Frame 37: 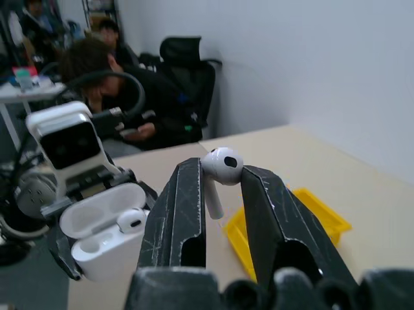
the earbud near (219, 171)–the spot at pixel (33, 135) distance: 163 millimetres
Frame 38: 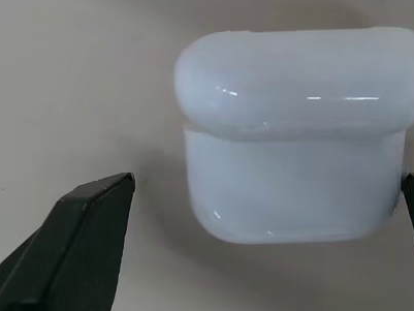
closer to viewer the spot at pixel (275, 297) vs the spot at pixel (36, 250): the spot at pixel (36, 250)
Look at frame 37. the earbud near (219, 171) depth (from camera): 95 millimetres
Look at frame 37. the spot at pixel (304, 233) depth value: 61 millimetres
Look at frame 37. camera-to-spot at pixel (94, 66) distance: 914 millimetres
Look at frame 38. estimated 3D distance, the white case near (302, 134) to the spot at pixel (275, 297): 50 millimetres
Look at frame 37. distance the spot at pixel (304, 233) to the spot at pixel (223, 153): 44 millimetres
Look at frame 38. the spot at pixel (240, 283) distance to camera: 104 millimetres
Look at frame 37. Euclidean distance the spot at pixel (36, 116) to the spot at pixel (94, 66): 824 millimetres
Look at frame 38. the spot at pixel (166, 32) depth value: 96 millimetres
